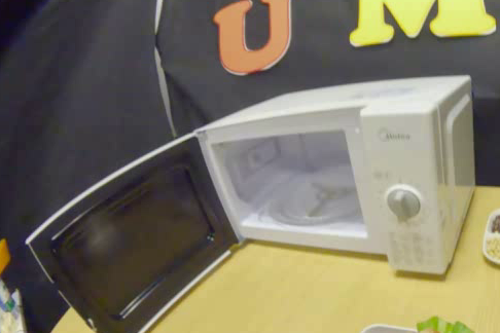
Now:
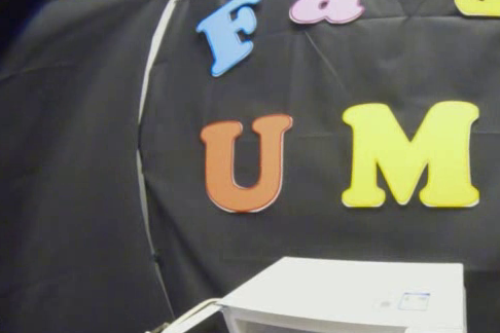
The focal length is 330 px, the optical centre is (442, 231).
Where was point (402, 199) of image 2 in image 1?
[412, 32]
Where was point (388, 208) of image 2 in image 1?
[398, 42]
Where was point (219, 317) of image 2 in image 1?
[193, 142]
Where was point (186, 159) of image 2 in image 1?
[201, 42]
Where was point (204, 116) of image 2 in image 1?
[216, 5]
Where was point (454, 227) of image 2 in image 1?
[468, 55]
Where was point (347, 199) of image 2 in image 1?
[355, 39]
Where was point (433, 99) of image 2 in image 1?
out of view
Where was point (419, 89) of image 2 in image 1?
out of view
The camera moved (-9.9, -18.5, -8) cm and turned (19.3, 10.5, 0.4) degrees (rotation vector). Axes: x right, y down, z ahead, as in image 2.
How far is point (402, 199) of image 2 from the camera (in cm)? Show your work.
Match in image 1: (412, 32)
Lens distortion: too large to triangulate
Depth by eye ≈ 83.6 cm
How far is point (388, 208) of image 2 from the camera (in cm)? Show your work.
Match in image 1: (398, 42)
Lens distortion: too large to triangulate
Depth by eye ≈ 84.0 cm
